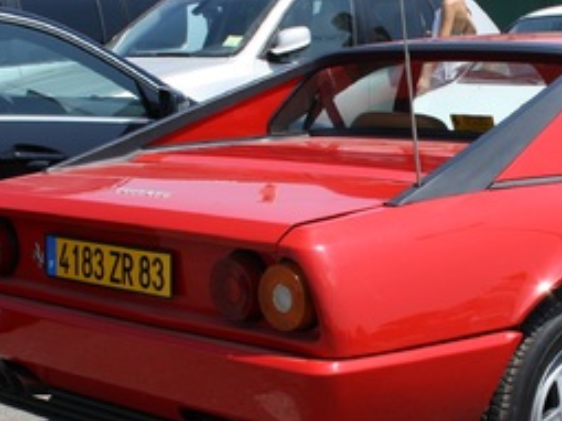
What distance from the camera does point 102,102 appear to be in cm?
648

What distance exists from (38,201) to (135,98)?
2.49m

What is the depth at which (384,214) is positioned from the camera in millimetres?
3507

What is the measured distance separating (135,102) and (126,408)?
2901 millimetres

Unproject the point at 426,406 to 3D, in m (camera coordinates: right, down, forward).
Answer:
(0.36, 0.49, 3.42)

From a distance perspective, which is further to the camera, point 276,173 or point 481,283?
point 276,173

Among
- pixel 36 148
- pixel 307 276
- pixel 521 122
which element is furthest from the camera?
pixel 36 148

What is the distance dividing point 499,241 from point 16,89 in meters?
3.11

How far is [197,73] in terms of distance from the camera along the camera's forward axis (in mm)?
9311

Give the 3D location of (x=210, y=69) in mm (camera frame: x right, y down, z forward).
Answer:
(-465, -941, 9405)

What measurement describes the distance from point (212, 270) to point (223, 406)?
1.15ft

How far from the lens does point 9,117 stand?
19.6ft

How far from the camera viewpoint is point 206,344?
3.52 meters

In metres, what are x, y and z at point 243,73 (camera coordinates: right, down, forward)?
(-0.25, -0.93, 9.56)

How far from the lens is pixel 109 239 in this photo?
3.88 meters

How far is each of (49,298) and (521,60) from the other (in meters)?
1.67

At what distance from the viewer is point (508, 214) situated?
3.67 m

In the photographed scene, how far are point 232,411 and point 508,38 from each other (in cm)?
201

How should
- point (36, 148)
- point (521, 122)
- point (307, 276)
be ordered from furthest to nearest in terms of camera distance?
1. point (36, 148)
2. point (521, 122)
3. point (307, 276)

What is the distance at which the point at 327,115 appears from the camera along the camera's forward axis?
5.06 metres

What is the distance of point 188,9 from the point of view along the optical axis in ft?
34.5

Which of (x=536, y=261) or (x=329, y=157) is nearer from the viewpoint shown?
(x=536, y=261)
